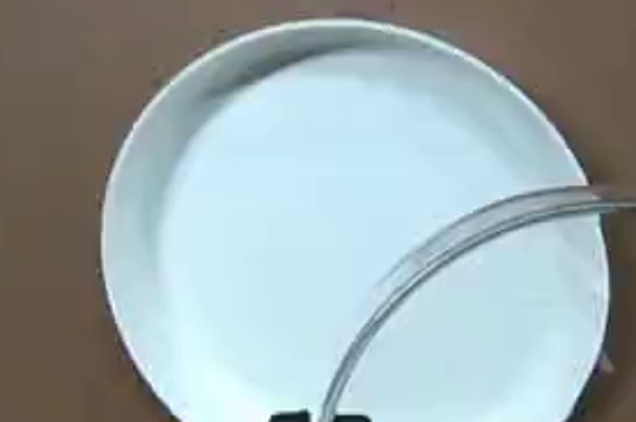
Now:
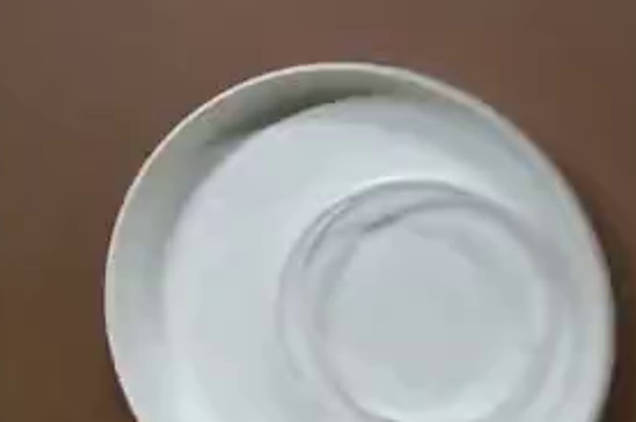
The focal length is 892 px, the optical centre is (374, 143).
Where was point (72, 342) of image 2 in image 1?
[75, 300]
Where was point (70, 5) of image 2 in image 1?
out of view
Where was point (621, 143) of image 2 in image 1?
[615, 87]
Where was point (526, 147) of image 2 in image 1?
[522, 98]
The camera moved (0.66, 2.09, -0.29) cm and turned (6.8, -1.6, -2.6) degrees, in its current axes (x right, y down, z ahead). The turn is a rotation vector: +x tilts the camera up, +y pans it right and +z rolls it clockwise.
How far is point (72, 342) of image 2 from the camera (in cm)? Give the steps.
Same point in image 1: (75, 300)
Lens distortion: small
Without the rotation = (75, 300) rotated by (-6.8, 1.6, 2.6) degrees = (85, 396)
Parallax in y = 396 - 342 = 54 px
Pixels from centre = 396 - 143 = 253 px
Depth = (focal length * move down - pixels from centre * move ahead) / parallax = (892 * 2.09 - 253 * (-0.29)) / 54 = (1864.28 - (-73.37)) / 54 = 1937.65 / 54 = 35.9 cm
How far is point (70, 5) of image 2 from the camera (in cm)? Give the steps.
Same point in image 1: out of view, so can't triangulate
Estimated depth: about 34.2 cm
